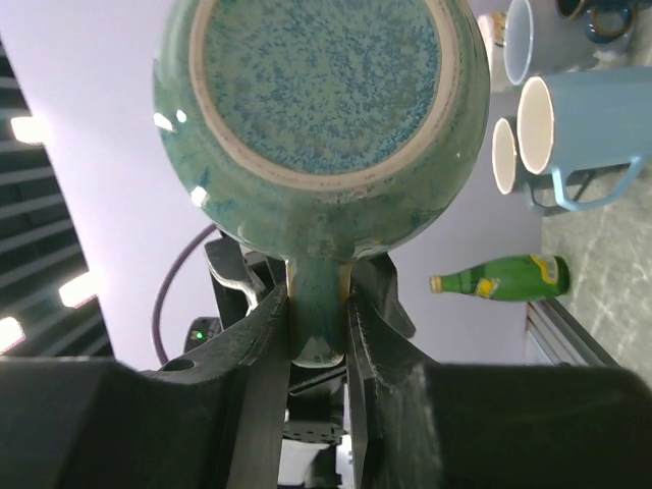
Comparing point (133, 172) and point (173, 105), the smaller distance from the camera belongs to point (173, 105).
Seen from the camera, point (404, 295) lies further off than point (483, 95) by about 62.4cm.
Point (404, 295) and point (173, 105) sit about 66.6cm from each other.
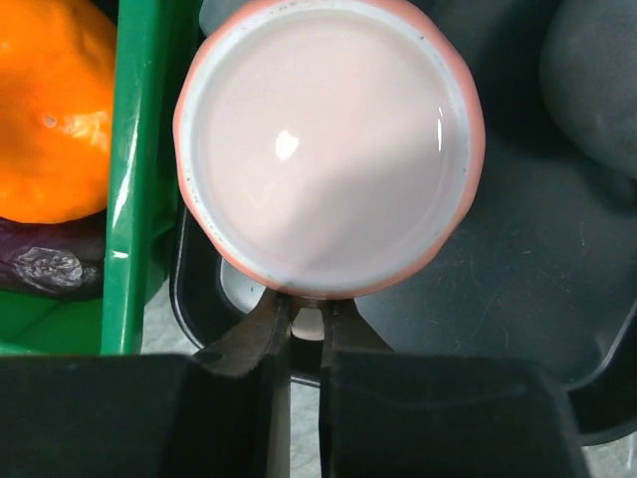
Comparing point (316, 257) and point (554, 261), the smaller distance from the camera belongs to point (316, 257).
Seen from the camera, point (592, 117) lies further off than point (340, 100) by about 3.1cm.
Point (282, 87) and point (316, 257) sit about 4.3cm from each other.
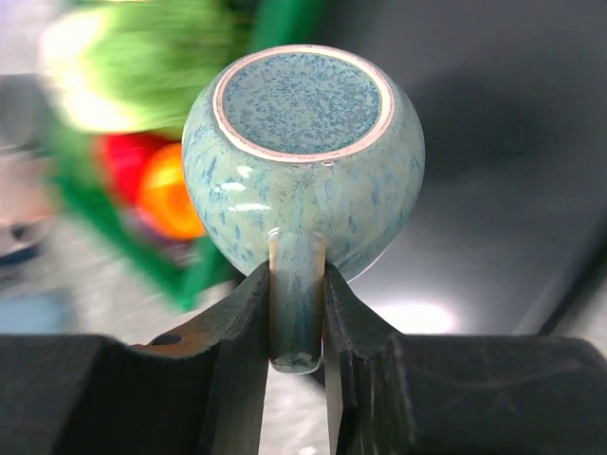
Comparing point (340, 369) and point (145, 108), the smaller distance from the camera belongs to point (340, 369).
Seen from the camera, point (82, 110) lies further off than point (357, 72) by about 16.3cm.
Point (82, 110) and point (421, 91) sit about 27.4cm from each other.
